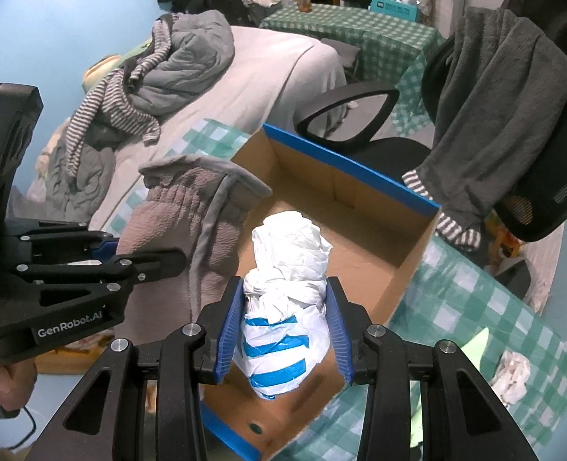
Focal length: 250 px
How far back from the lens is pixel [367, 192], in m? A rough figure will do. 0.26 meters
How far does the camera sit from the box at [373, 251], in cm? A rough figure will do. 30 centimeters
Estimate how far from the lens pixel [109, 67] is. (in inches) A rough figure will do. 40 inches
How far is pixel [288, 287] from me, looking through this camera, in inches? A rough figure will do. 4 inches
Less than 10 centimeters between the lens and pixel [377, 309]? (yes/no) no
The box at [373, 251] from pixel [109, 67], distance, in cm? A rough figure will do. 181 centimeters
